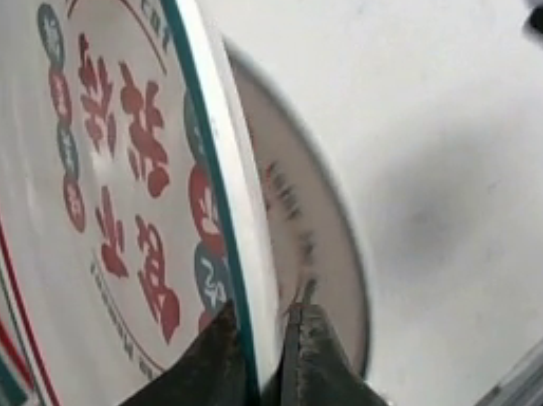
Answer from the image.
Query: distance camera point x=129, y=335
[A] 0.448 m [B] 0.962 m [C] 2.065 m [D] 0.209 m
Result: D
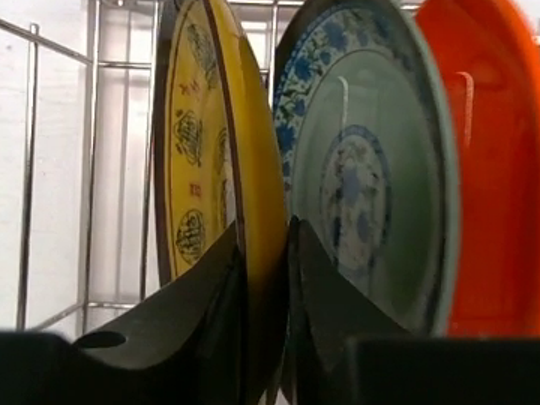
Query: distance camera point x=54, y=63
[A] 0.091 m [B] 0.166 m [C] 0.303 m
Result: C
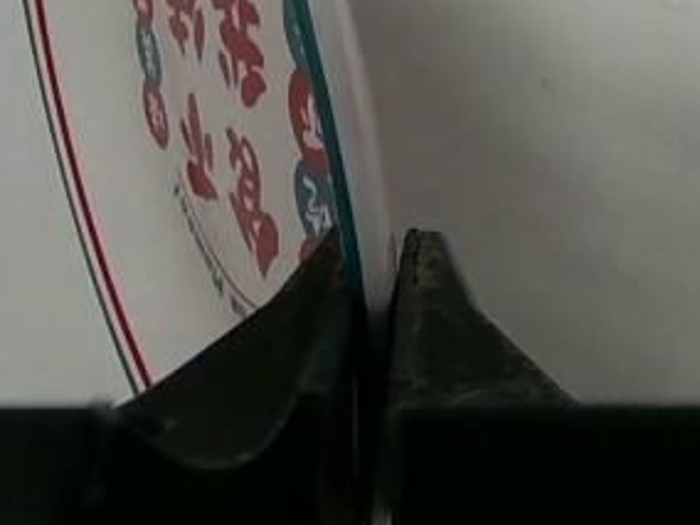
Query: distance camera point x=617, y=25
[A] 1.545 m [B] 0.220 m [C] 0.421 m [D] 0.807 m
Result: B
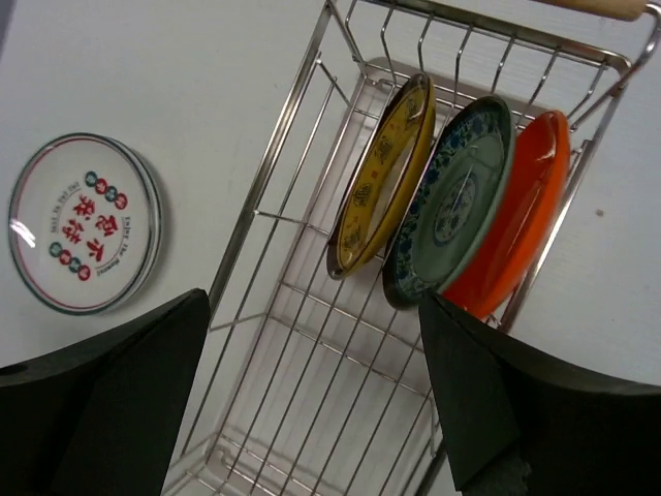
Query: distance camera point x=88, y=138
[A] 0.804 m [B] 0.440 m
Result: B
